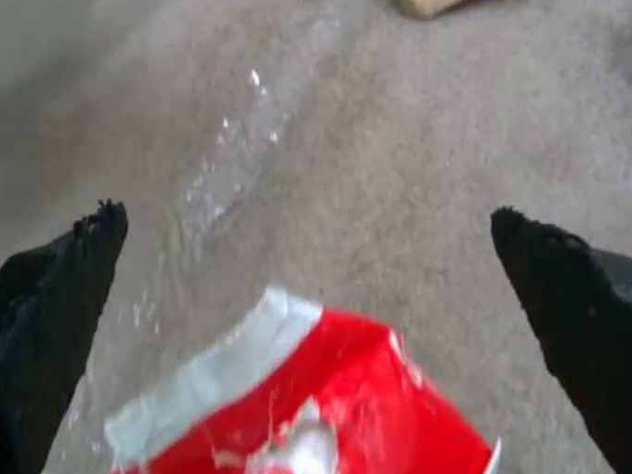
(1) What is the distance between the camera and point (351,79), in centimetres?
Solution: 37.7 centimetres
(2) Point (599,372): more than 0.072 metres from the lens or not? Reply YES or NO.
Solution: YES
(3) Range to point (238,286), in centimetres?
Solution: 26.4 centimetres
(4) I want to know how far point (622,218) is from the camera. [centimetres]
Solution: 29.1 centimetres
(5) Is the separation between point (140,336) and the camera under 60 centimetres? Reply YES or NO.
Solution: YES
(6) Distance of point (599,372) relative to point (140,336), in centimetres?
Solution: 21.6 centimetres
